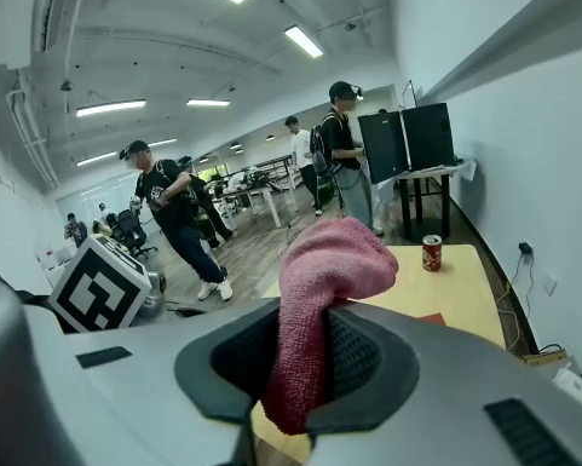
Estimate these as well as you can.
**Give the depth of the cloth @ (323, 269) relative to the camera.
A: 10.0 centimeters B: 19.5 centimeters C: 5.1 centimeters D: 38.0 centimeters**
A

**In terms of distance to the camera, which is greater: the point at (468, 206) or the point at (395, 291)?
A: the point at (468, 206) B: the point at (395, 291)**
A

**Quick one: depth of the point at (419, 277)?
A: 22.0 centimeters B: 42.9 centimeters**
B

**Estimate the camera's range to the point at (437, 65).
A: 200.0 centimeters B: 405.0 centimeters C: 98.7 centimeters D: 48.7 centimeters**
C

